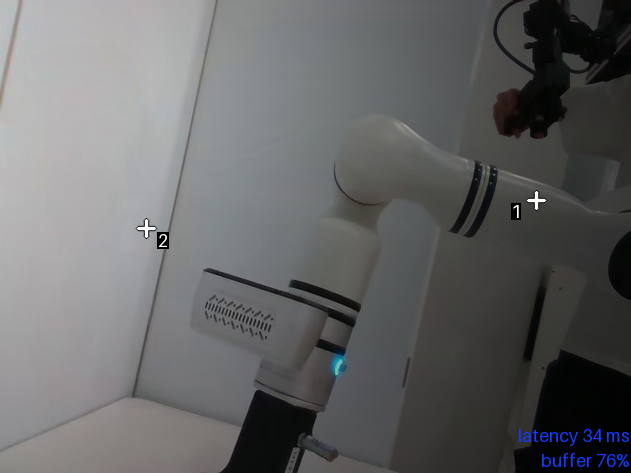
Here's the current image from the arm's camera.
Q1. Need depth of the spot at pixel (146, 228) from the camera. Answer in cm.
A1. Roughly 83.0 cm.

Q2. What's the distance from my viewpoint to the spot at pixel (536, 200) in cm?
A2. Roughly 50.7 cm.

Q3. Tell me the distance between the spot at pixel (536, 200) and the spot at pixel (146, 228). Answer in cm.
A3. Roughly 52.5 cm.

